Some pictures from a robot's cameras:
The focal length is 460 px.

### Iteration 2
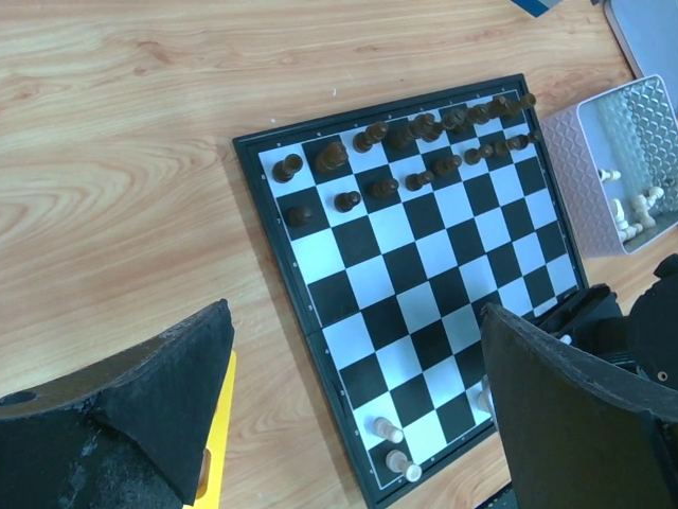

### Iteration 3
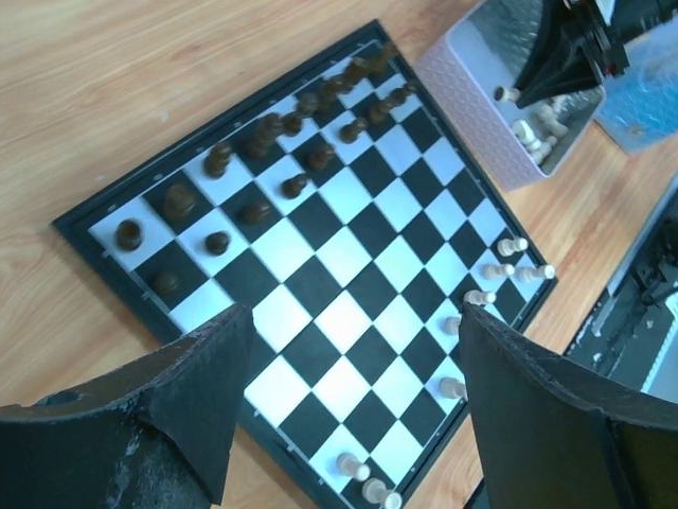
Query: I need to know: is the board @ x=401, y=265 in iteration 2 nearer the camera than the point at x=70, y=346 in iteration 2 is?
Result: no
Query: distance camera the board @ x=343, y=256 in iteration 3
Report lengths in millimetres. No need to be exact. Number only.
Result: 363
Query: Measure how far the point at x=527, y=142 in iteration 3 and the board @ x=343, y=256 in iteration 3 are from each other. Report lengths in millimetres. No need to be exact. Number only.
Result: 267
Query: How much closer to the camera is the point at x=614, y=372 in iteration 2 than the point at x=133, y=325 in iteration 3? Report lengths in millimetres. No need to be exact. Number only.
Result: 222
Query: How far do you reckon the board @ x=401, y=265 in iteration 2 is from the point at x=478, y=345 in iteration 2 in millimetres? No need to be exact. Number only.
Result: 108
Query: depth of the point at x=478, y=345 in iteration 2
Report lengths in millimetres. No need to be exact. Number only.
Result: 417
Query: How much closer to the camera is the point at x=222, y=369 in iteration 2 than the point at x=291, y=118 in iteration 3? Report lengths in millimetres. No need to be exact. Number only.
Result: 197
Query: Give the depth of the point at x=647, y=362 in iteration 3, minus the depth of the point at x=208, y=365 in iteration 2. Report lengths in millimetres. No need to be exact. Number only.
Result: 413
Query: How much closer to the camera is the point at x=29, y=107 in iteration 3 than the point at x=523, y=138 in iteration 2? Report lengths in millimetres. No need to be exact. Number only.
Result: 142
